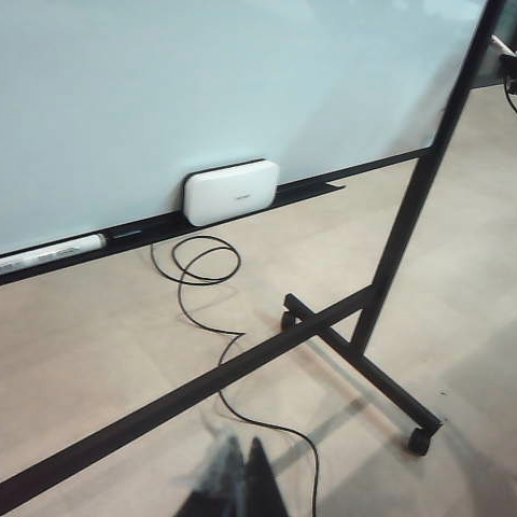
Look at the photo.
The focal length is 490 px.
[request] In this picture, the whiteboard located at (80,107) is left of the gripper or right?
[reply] Left!
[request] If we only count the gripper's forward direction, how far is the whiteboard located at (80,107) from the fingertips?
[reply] Still 36.7cm.
